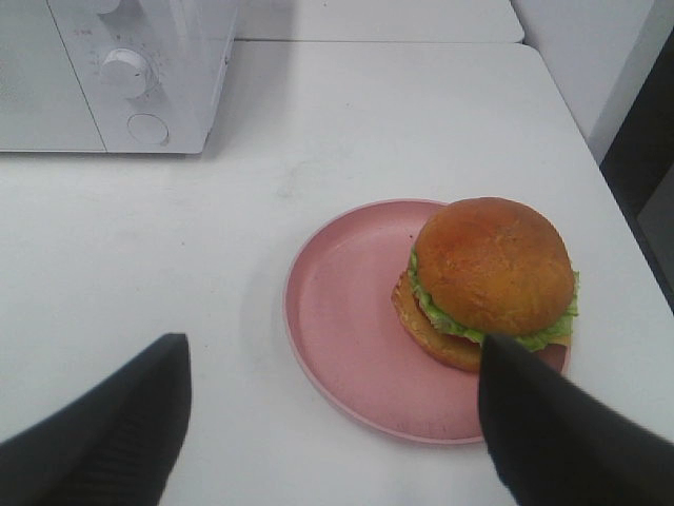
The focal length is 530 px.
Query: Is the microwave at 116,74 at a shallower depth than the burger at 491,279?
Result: nope
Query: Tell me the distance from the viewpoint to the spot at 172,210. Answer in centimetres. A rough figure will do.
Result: 49 centimetres, roughly.
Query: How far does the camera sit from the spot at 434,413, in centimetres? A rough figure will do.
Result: Close to 35 centimetres.
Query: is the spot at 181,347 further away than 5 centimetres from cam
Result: yep
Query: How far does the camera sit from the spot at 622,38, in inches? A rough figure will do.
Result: About 19 inches.
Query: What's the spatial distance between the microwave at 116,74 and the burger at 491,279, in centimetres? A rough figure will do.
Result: That's roughly 34 centimetres.
